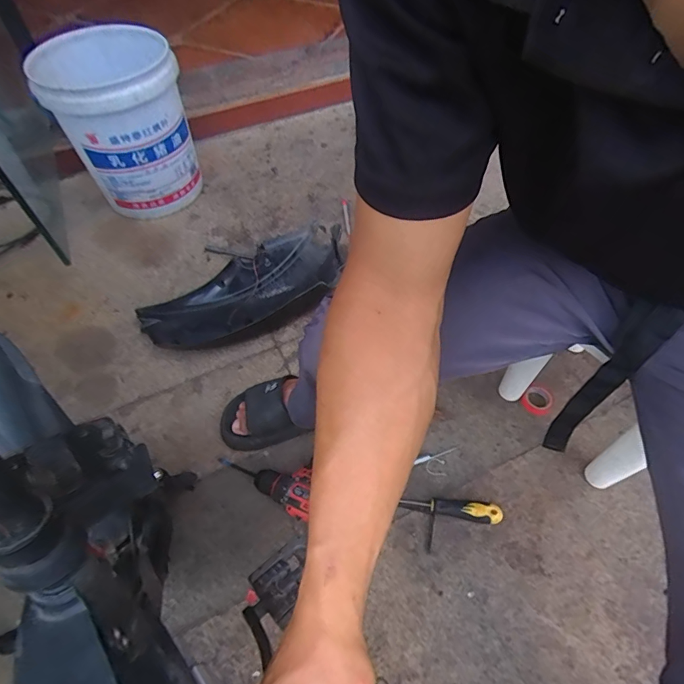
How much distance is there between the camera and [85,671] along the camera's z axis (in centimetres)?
23.8

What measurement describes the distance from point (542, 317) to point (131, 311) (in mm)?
813

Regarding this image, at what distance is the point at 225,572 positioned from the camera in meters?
0.647

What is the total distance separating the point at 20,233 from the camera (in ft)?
3.351

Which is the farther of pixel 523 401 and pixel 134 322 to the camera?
pixel 134 322

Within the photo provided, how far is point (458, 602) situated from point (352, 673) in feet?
1.490

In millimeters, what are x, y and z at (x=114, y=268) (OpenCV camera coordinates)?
(-516, -167, 975)

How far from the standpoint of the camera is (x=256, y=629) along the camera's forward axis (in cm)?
47.7

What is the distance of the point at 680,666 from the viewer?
15.49 inches

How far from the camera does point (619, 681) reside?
57.4 centimetres

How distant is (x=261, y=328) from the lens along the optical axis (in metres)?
0.851

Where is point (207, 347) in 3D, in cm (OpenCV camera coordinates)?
(-26.5, 1.1, 84.5)

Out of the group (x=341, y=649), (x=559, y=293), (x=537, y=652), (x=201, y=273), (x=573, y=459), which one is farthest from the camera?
(x=201, y=273)

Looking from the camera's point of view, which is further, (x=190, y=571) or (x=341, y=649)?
(x=190, y=571)

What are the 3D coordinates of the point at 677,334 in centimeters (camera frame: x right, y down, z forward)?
(32.0, -0.7, 41.0)

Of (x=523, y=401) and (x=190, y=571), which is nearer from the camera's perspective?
(x=190, y=571)

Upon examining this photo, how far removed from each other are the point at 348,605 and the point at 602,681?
21.60 inches

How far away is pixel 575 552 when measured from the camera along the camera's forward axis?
0.659m

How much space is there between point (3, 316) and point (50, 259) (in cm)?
18.7

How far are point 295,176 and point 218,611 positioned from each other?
40.57 inches

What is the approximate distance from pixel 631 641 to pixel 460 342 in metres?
0.548

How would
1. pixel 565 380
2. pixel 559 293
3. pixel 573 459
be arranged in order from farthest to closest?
pixel 565 380 > pixel 573 459 > pixel 559 293

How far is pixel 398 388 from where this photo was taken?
0.286m
